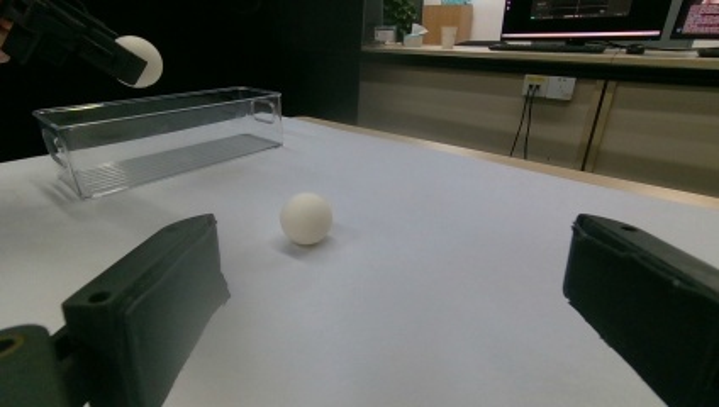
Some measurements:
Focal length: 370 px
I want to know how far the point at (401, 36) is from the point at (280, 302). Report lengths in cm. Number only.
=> 209
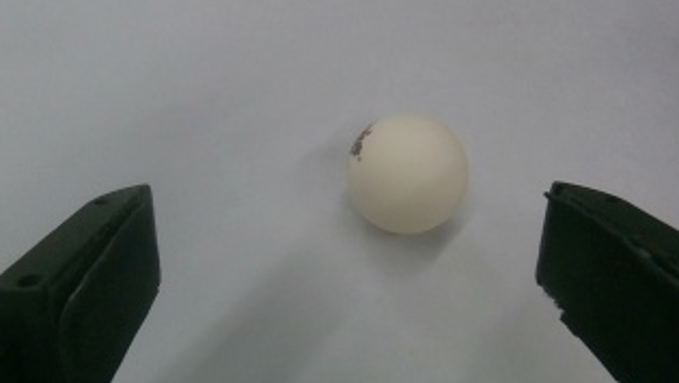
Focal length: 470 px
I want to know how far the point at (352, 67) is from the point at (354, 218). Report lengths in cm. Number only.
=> 8
